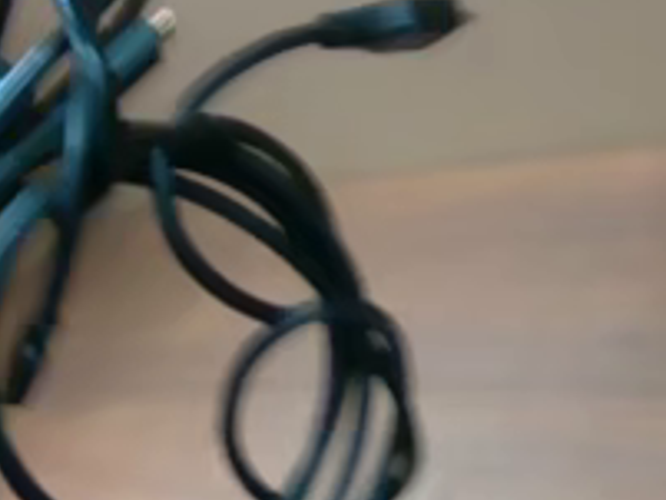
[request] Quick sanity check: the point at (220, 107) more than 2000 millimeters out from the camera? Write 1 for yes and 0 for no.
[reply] 0
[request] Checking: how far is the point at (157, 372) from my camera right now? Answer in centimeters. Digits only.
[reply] 78.7
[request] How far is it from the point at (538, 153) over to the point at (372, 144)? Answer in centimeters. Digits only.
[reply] 15.0
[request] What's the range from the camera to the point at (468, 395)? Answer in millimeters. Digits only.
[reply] 591
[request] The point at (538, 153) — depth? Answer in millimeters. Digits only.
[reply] 779
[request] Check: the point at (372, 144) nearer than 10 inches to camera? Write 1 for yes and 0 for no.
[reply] 0
